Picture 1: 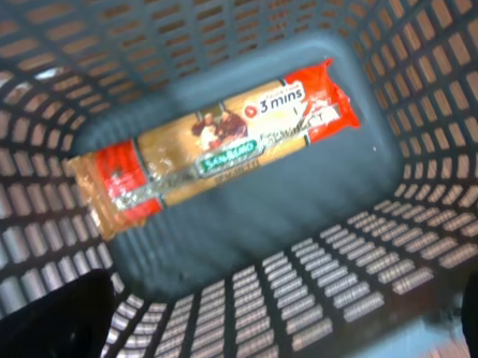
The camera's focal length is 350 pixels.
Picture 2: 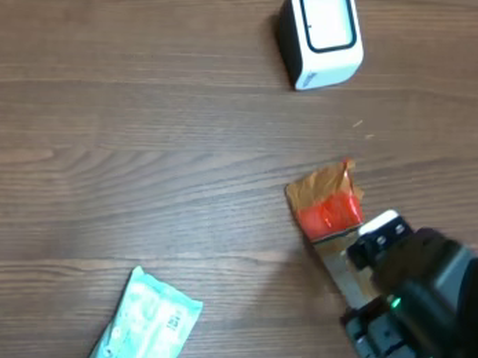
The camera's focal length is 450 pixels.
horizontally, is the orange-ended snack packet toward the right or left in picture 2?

right

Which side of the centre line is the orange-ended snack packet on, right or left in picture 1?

left

